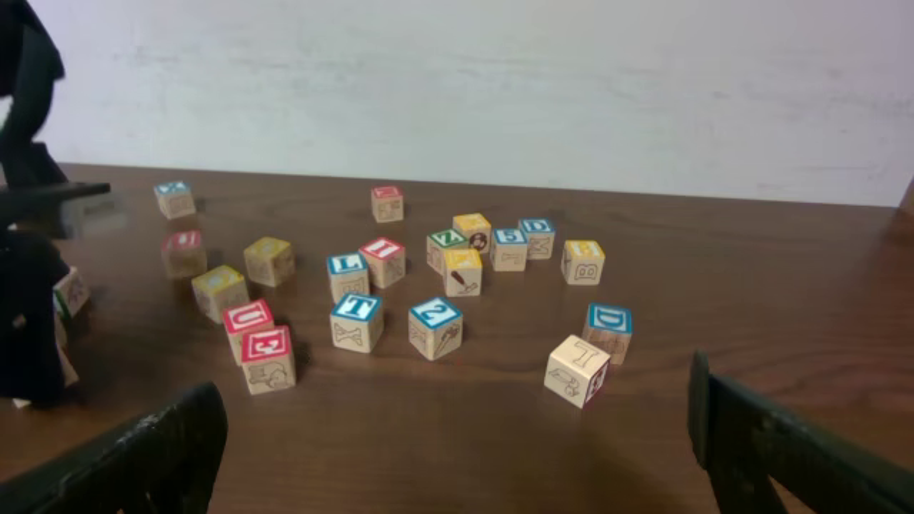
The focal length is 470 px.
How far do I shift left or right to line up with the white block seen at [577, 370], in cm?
7.9 cm right
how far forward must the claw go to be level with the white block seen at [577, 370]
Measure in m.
Approx. 0.168 m
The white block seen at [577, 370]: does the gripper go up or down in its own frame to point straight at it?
Down
